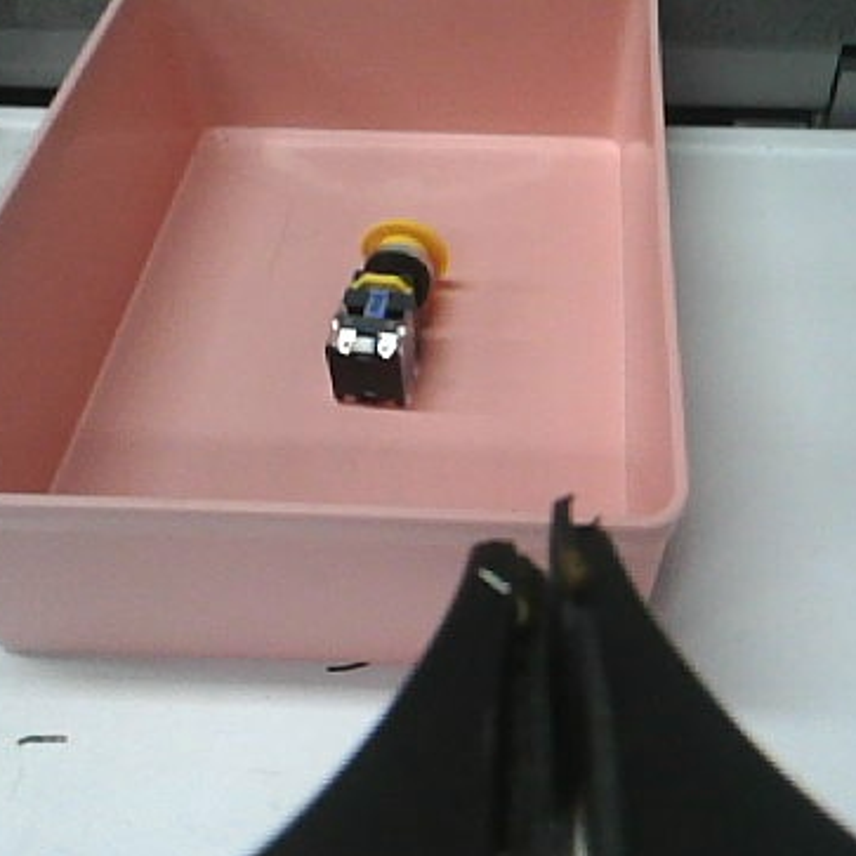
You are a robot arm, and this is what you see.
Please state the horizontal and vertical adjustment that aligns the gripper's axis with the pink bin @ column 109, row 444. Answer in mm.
167 millimeters to the left, then 138 millimeters down
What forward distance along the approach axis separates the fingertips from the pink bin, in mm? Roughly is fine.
309 millimeters
